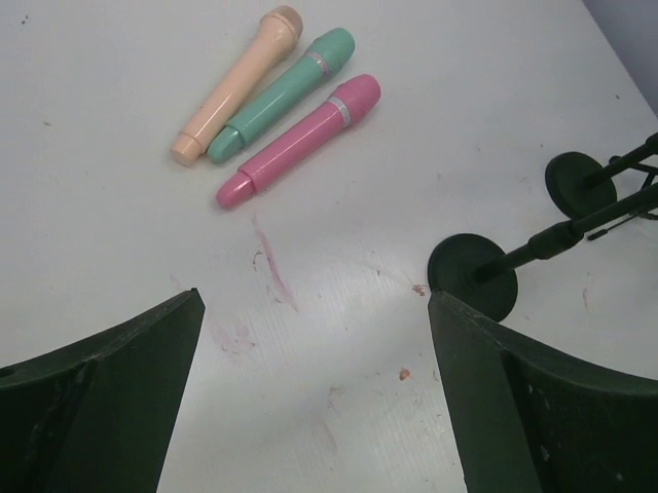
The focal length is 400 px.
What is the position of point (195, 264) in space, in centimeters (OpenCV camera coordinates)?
(-13.0, 1.2, 38.4)

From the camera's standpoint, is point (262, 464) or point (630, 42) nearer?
point (262, 464)

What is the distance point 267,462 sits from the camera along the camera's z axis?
1.127 ft

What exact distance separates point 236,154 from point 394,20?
33.4 centimetres

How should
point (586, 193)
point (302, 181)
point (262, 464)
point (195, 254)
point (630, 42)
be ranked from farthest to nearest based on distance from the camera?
point (630, 42)
point (586, 193)
point (302, 181)
point (195, 254)
point (262, 464)

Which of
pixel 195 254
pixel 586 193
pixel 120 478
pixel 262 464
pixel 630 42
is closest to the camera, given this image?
pixel 120 478

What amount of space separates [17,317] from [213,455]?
7.78 inches

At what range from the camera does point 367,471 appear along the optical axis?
363 millimetres

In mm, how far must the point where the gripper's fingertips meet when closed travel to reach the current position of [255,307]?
248

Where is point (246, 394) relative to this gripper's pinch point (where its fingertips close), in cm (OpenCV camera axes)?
(-7.0, 10.9, 20.8)

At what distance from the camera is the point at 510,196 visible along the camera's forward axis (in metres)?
0.524

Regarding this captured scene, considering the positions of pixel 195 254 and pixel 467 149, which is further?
pixel 467 149

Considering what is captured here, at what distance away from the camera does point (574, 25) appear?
704 mm

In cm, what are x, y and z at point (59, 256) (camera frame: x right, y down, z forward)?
(-24.1, 0.4, 35.2)

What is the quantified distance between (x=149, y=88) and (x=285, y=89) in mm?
147

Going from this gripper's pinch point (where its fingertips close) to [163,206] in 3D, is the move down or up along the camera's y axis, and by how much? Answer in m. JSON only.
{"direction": "up", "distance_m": 0.062}

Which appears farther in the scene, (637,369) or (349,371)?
(637,369)

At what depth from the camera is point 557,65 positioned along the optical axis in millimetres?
650

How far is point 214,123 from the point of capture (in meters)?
0.408

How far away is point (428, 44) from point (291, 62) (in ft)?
0.712

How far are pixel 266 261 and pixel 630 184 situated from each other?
56.1cm

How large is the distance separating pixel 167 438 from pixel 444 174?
1.499 ft

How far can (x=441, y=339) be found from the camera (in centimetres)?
13.5

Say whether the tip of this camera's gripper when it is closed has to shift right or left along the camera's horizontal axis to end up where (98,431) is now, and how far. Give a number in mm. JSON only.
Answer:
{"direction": "left", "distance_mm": 43}

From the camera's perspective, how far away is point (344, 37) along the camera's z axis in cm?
48.2

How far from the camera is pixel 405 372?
0.404 m

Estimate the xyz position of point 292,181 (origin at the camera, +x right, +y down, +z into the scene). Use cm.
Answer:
(-4.3, -7.7, 44.3)
